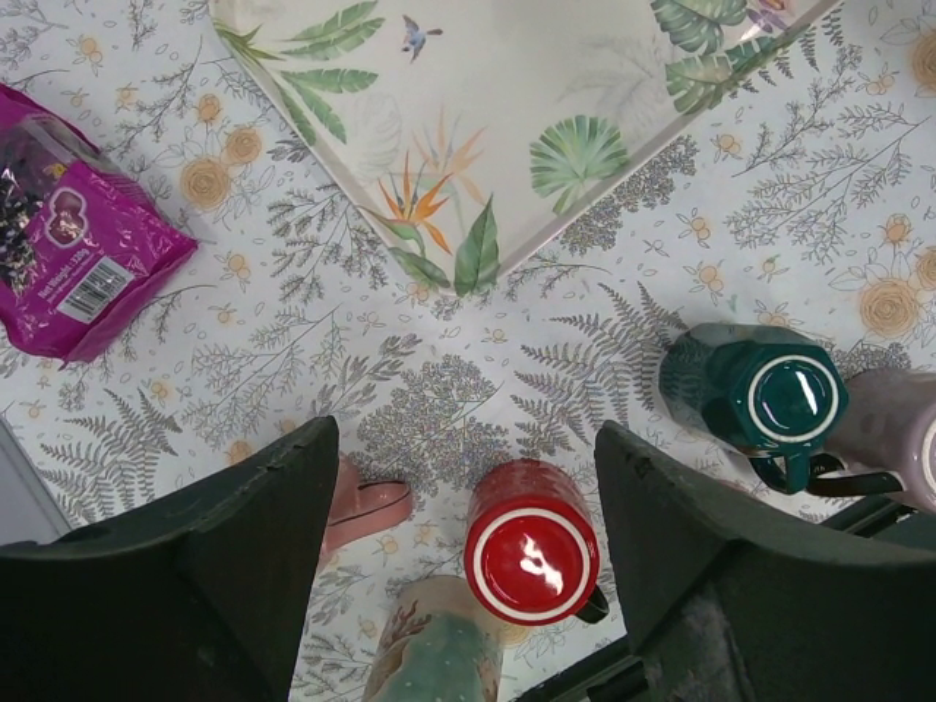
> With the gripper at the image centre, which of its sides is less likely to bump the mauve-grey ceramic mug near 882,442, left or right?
Left.
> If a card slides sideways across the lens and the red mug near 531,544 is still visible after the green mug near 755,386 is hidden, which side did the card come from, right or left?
Right.
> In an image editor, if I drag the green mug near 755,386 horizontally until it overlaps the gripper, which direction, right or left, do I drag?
Left.
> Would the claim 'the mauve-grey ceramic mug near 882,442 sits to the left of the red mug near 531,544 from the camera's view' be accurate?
No.
